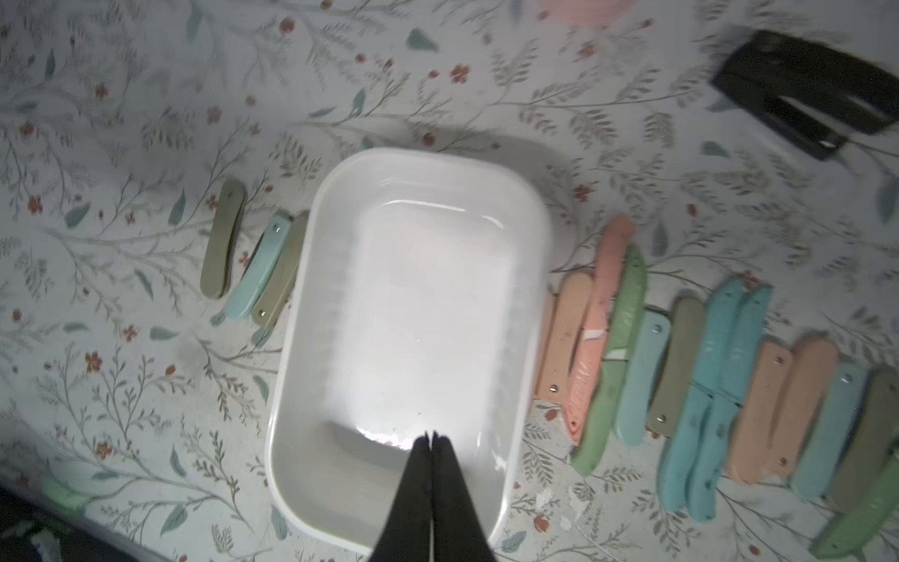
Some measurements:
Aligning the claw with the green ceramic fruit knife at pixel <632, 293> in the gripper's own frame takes 15.5 centimeters to the right and 3.6 centimeters down.
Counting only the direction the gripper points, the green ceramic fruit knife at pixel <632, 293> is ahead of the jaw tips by 15.7 centimeters.
